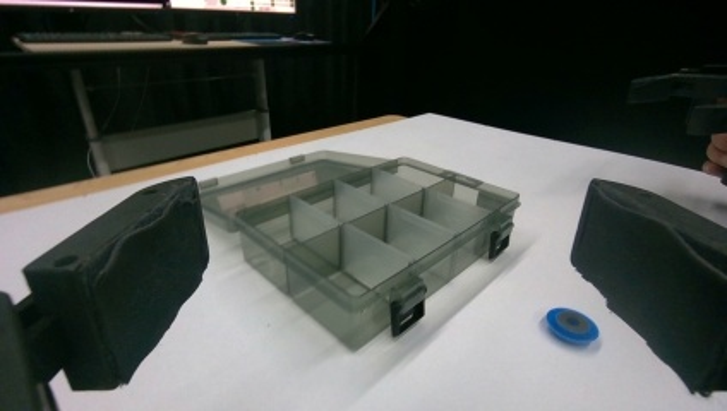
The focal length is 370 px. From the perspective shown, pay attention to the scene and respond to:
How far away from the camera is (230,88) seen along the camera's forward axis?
1.948 metres

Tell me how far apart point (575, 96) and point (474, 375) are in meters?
0.879

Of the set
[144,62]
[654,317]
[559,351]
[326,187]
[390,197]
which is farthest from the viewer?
[144,62]

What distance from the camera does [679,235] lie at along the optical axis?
66 mm

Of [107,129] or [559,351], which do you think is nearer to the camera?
[559,351]

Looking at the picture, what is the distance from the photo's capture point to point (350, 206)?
1.078ft

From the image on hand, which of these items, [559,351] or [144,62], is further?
[144,62]

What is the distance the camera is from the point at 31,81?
133.0 cm

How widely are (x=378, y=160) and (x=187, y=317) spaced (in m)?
0.268

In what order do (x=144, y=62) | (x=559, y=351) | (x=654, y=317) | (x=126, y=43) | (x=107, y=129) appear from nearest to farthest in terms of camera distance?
1. (x=654, y=317)
2. (x=559, y=351)
3. (x=144, y=62)
4. (x=126, y=43)
5. (x=107, y=129)

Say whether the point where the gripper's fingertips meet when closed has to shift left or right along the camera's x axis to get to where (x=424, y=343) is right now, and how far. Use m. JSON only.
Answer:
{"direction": "right", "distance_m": 0.031}

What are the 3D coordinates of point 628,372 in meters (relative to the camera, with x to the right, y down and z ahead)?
(0.147, 0.092, 0.204)

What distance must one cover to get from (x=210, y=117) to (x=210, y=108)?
0.044m

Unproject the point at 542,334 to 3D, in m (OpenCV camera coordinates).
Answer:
(0.110, 0.080, 0.229)

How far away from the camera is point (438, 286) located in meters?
0.261

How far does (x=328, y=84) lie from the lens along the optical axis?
8.345 ft

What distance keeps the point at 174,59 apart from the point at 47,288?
1230 millimetres

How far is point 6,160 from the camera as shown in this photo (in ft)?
4.452

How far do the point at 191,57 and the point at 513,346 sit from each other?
3.947 ft

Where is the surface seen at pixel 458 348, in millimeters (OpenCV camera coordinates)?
(56, 84, 218)

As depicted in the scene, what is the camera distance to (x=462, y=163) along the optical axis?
509 millimetres

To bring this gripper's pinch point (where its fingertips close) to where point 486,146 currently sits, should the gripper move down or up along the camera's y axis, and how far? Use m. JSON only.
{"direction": "up", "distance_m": 0.089}

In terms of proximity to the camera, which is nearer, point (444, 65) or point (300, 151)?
point (300, 151)

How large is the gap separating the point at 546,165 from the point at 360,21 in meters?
2.365

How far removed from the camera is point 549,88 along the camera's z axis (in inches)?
36.47

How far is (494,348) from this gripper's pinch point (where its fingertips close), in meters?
0.159

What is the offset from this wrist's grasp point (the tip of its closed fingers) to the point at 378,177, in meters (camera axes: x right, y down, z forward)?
(0.009, -0.023, 0.254)
